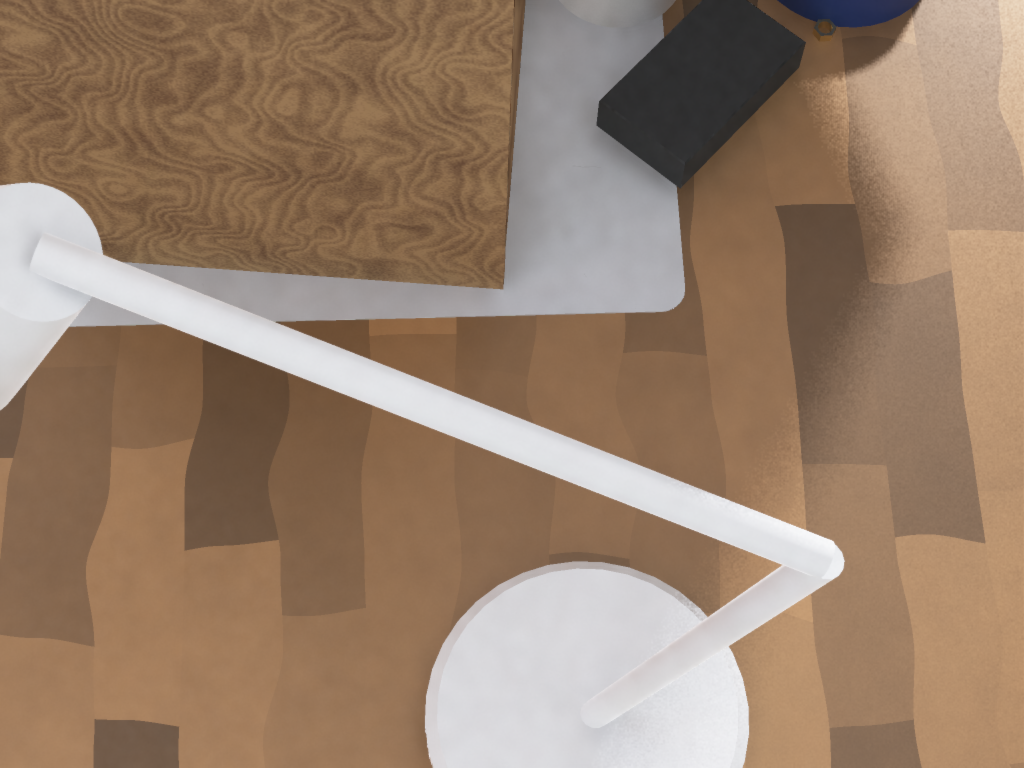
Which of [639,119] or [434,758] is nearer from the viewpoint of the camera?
[434,758]

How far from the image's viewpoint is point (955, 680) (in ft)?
2.75

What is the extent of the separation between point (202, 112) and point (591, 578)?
0.25 meters

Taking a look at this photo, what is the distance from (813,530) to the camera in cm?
86.5

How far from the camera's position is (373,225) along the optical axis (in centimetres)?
86.3

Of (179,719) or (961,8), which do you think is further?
(961,8)

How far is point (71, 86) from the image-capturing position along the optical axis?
2.553 feet

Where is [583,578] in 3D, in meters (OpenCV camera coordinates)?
(0.030, 0.082, 0.835)

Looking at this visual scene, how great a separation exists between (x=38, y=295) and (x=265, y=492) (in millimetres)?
320

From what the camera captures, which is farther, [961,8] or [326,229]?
[961,8]

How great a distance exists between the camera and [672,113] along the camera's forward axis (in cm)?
92.4

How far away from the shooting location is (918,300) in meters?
0.91

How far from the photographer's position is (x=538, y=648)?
821 millimetres

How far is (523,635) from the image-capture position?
824 millimetres

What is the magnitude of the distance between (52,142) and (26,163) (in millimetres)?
24

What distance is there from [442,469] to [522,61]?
0.22 m

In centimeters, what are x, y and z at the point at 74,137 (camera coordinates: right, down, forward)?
(-17.9, -10.1, 81.3)
